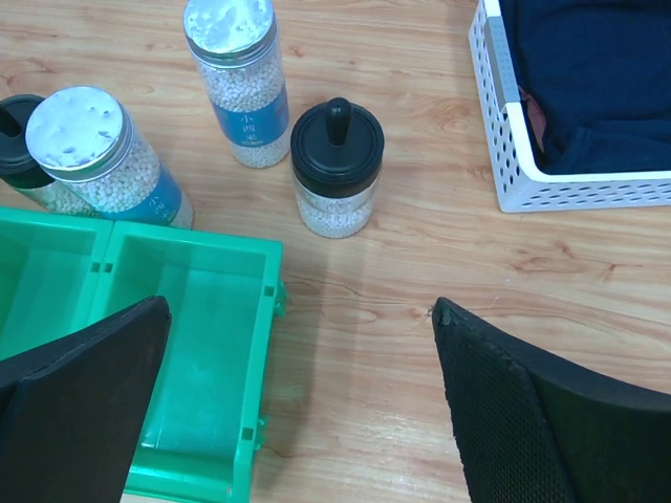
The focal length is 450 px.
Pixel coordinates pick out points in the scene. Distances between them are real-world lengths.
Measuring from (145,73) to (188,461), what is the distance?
0.358 meters

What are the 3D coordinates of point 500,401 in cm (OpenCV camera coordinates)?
(3.4, 3.1, 9.4)

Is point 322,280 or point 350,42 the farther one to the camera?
point 350,42

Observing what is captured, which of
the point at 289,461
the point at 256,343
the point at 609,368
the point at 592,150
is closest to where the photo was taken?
the point at 256,343

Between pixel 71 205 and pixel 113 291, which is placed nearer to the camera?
pixel 113 291

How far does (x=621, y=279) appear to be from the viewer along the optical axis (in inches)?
15.06

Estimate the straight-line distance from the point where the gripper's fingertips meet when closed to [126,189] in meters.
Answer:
0.187

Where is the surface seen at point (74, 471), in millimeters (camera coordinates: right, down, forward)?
(-55, 47, 93)

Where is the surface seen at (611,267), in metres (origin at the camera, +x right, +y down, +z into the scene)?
(0.230, 0.013, 0.386)

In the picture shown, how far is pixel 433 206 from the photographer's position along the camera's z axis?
1.308ft

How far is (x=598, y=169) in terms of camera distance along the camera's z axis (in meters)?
0.315

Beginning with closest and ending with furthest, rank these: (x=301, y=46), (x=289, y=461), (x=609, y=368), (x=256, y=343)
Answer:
1. (x=256, y=343)
2. (x=289, y=461)
3. (x=609, y=368)
4. (x=301, y=46)

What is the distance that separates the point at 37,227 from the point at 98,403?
0.272 meters

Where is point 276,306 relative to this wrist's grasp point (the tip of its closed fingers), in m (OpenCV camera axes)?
(-0.027, 0.018, 0.152)

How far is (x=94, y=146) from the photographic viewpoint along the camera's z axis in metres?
0.245

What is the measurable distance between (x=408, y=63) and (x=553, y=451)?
42.9 cm

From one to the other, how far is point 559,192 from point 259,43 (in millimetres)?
239

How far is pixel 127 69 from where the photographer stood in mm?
437

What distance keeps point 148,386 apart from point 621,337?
14.58 inches

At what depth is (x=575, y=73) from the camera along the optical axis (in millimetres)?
365

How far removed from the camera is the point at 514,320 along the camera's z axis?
37.1cm

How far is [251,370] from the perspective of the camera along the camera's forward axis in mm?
280

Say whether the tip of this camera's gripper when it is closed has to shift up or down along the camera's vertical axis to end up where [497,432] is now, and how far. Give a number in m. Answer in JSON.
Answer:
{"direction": "down", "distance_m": 0.019}

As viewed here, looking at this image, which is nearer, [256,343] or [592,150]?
[256,343]

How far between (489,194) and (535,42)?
128 millimetres

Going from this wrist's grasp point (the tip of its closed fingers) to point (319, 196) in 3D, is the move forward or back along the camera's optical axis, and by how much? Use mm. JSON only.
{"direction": "forward", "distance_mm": 159}

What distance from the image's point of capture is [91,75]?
1.423ft
